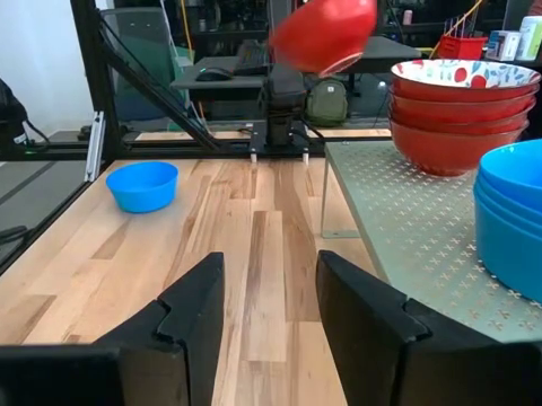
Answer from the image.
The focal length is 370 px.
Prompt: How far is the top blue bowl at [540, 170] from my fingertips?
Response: approx. 22.8 centimeters

